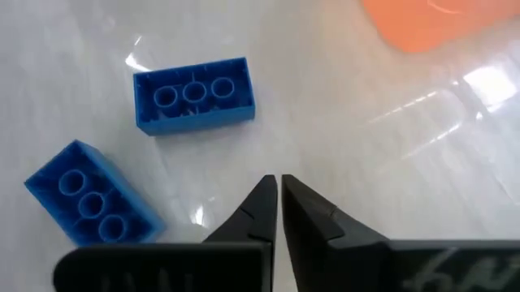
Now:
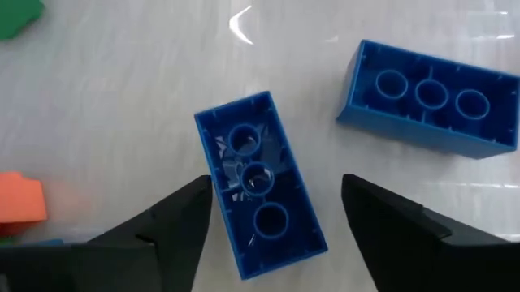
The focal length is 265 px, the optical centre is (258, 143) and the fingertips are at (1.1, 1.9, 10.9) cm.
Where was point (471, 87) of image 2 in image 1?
[219, 75]
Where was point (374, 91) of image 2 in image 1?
[156, 105]
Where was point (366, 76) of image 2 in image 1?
[148, 97]
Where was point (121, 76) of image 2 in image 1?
out of view
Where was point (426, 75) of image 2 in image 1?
[190, 81]
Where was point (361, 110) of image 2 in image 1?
[150, 124]
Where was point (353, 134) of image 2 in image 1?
[166, 138]
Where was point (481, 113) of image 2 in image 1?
[230, 90]
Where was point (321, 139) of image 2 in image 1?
[147, 152]
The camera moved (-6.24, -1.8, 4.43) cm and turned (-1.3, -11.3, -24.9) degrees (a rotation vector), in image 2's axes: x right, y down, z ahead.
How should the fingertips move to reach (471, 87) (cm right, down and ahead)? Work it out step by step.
Match in image 1: (219, 75)
Lens distortion: small
With the camera's turn undone = (219, 75) rotated by (1.3, 11.3, 24.9) degrees = (304, 70)
Parallax in x = 304 - 471 = -167 px
Pixels from centre = 304 - 258 = 46 px
Depth = (focal length * move right - pixels from centre * move ahead) / parallax = (265 * (-6.24) - 46 * 4.43) / (-167) = (-1653.6 - 203.78) / (-167) = -1857.38 / (-167) = 11.1 cm
Right of the camera ~ 9.1 cm
Down from the camera ~ -2.4 cm
Offset = (right, down, depth) - fingertips = (9.1, -2.4, 11.1) - (1.1, 1.9, 10.9) = (8.0, -4.3, 0.2) cm
Between the fingers? no
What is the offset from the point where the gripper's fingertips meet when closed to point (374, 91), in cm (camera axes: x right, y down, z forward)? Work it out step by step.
Match in image 1: (156, 105)
Lens distortion: small
With the camera's turn undone = (156, 105) rotated by (1.3, 11.3, 24.9) degrees = (236, 74)
Parallax in x = 236 - 374 = -138 px
Pixels from centre = 236 - 258 = -22 px
Depth = (focal length * move right - pixels from centre * move ahead) / parallax = (265 * (-6.24) - (-22) * 4.43) / (-138) = (-1653.6 - (-97.46)) / (-138) = -1556.14 / (-138) = 11.3 cm
Right of the camera = (x - centre x) * depth / focal length = (374 - 258) * 11.3 / 265 = 4.9 cm
Down from the camera = (y - centre y) * depth / focal length = (91 - 143) * 11.3 / 265 = -2.2 cm
Offset = (right, down, depth) - fingertips = (4.9, -2.2, 11.3) - (1.1, 1.9, 10.9) = (3.8, -4.1, 0.4) cm
Between the fingers? no
